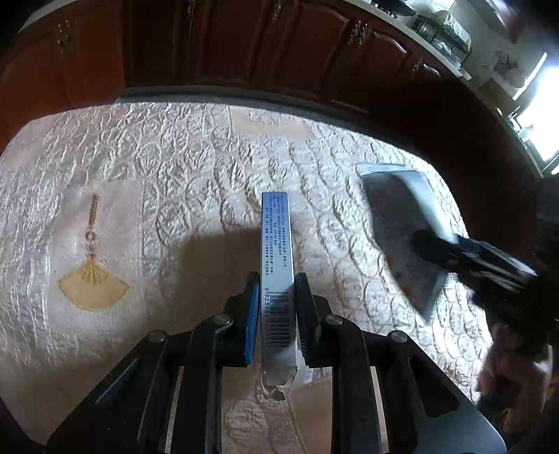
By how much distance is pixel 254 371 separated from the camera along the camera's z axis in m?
0.13

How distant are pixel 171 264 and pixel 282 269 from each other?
0.10 m

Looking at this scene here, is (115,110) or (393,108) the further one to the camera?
(393,108)

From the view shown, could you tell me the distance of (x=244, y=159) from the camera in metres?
0.21

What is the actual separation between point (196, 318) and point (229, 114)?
23.0 cm

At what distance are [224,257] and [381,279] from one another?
6.09 inches

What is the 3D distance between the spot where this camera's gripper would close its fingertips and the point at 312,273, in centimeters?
5.8

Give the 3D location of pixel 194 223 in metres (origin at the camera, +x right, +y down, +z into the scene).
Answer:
(-0.070, -0.004, 0.172)

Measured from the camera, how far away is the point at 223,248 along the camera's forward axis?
171mm

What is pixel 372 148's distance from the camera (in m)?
0.29

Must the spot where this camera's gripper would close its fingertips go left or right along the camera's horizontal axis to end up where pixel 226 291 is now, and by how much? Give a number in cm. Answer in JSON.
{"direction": "left", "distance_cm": 3.8}

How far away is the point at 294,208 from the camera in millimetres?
204

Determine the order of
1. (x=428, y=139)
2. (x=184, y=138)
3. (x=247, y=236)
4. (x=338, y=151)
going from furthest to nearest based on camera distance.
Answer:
1. (x=428, y=139)
2. (x=338, y=151)
3. (x=184, y=138)
4. (x=247, y=236)

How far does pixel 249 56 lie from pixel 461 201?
150.6 cm

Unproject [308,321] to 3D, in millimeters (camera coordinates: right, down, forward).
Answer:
(13, 39, 83)

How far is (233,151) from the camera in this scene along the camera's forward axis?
0.705 feet

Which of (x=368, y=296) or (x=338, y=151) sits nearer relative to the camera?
(x=368, y=296)

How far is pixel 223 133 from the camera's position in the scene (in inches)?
8.73

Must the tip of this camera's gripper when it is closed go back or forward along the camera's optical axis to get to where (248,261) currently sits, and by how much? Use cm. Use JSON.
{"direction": "forward", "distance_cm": 4.1}

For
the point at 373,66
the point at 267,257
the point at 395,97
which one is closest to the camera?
the point at 267,257

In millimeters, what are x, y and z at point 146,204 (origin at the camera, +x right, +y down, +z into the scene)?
(-117, -21, 165)

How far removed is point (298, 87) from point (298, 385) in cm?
128.6

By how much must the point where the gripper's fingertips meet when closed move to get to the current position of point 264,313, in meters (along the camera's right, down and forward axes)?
(-0.006, 0.007, -0.031)

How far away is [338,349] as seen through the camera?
0.215 feet

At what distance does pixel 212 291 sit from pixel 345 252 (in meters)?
0.12

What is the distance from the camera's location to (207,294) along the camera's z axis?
15.0 cm

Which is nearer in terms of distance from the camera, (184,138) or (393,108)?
(184,138)
